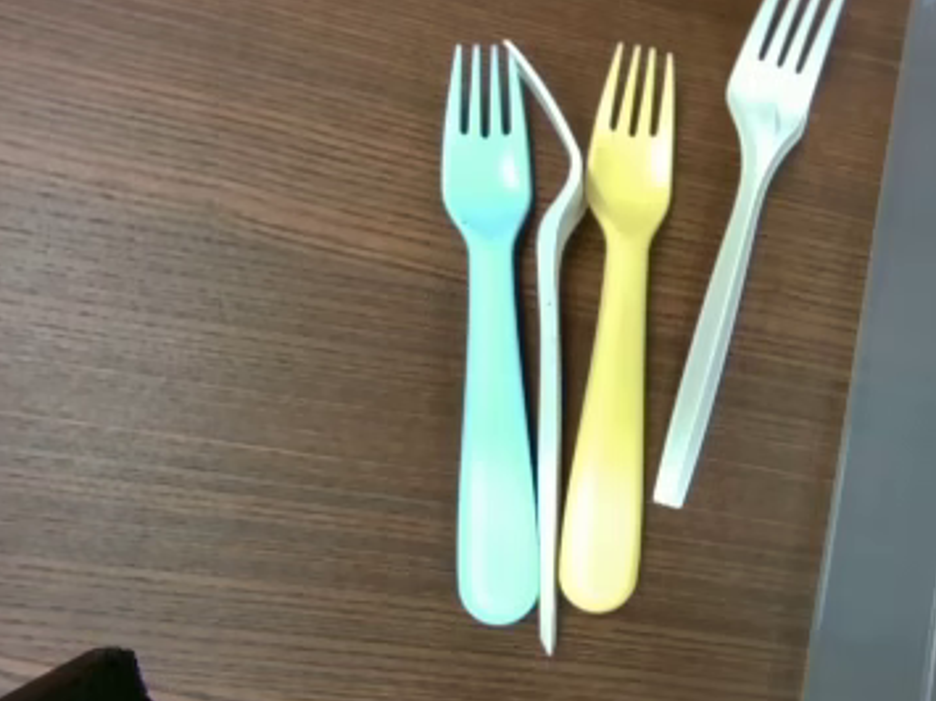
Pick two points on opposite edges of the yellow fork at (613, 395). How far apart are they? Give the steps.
Physical span ≈ 16.6 cm
Opposite edges: (597, 613), (640, 46)
Span in pixels = sqrt((640 - 597)^2 + (613 - 46)^2) = 569 px
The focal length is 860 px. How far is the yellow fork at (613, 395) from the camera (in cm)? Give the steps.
Distance = focal length * physical span / span in pixels = 860 * 16.6 / 569 = 25.1 cm
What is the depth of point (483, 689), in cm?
23.0
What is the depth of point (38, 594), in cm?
21.5
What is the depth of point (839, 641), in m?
0.247
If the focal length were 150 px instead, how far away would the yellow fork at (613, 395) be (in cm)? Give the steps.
Distance = focal length * physical span / span in pixels = 150 * 16.6 / 569 = 4.4 cm
